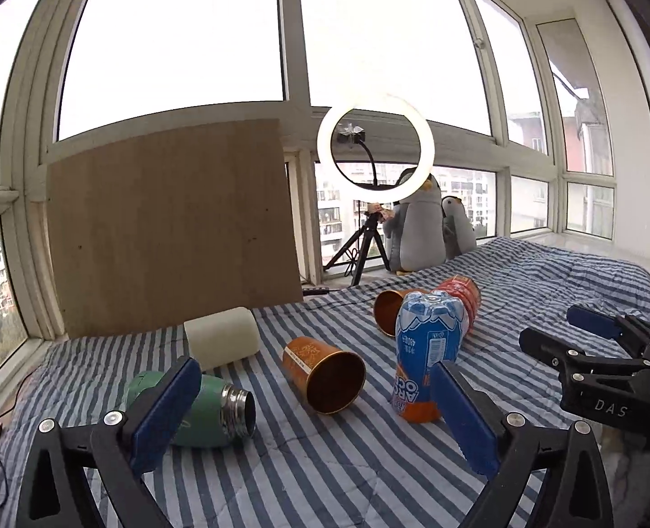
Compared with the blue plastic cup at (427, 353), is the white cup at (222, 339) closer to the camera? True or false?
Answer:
false
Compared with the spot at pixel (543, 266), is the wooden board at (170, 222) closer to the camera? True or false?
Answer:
true
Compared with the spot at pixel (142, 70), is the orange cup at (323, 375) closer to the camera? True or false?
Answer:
true
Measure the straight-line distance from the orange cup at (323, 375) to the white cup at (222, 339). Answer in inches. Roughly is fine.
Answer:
approx. 6 in
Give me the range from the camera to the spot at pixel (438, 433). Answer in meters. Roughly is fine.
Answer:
approx. 0.21 m
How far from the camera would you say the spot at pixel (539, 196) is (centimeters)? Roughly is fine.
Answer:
approx. 124 cm
